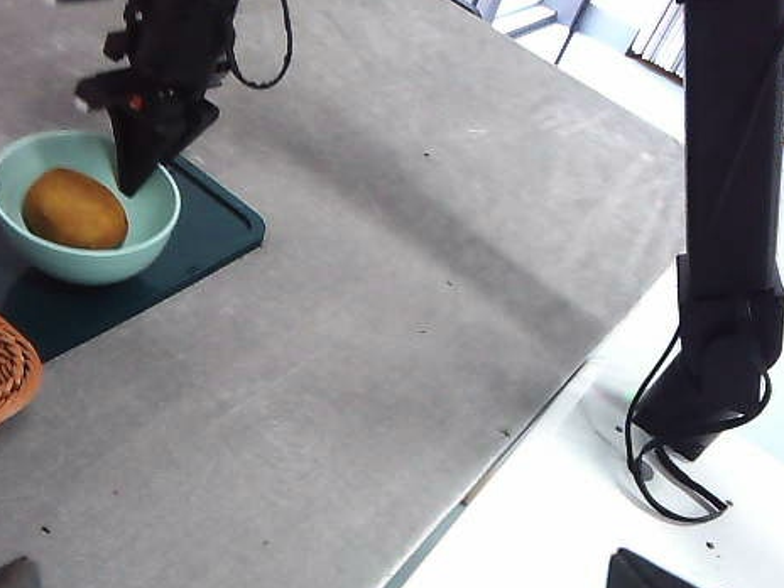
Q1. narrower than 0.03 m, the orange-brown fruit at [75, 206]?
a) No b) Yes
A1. a

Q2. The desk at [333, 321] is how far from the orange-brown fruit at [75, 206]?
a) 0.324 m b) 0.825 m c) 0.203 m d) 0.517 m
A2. c

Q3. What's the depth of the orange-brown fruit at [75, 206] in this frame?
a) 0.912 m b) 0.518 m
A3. b

